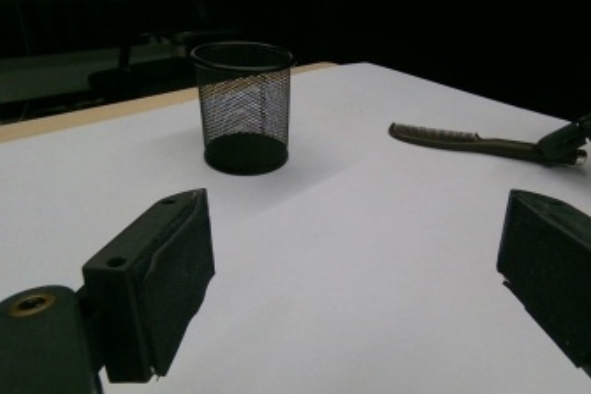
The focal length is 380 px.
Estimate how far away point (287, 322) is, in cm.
22.6
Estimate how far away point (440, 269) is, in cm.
27.6
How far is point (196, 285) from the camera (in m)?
0.093
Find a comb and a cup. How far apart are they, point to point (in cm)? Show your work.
Comb: at (468, 139), depth ≈ 44.1 cm
Cup: at (243, 106), depth ≈ 31.9 cm
Gap across the image ≈ 23.2 cm
Depth gap = 44.1 - 31.9 = 12.2 cm
Straight-line distance = √(gap across the image² + depth gap²) = √(23.2² + 12.2²) = 26.2 cm
